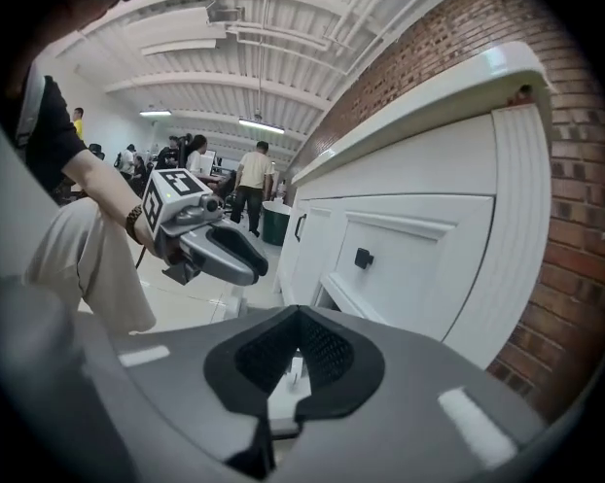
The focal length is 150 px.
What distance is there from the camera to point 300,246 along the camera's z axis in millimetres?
637

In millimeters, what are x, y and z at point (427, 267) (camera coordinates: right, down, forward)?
(136, 30, 132)

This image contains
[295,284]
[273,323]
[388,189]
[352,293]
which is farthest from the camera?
[295,284]

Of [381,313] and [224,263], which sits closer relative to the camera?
[224,263]

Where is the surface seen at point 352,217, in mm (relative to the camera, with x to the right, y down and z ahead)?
(103, -50, 290)

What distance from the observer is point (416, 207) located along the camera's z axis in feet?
0.50

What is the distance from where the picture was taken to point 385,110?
16.2 cm

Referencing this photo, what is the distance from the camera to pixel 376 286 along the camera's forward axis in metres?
0.20

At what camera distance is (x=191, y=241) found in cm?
15.2

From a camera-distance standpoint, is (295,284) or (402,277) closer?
(402,277)

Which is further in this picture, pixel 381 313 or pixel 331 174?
pixel 331 174

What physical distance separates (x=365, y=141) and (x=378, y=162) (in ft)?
0.16

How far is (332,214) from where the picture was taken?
15.42 inches

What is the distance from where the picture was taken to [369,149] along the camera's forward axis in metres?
0.25

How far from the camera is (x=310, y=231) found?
548 millimetres

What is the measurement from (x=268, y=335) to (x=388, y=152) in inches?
11.63

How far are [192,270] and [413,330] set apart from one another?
11.68 inches

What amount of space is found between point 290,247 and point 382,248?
63.8 cm

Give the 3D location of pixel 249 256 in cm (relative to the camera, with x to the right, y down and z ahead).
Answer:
(-7.1, 2.0, 19.1)

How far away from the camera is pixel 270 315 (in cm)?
9.1

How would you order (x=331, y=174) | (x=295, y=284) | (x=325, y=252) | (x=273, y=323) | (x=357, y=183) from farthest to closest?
(x=295, y=284), (x=331, y=174), (x=325, y=252), (x=357, y=183), (x=273, y=323)

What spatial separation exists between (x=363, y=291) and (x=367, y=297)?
15mm

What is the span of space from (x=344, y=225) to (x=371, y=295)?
16.2 cm
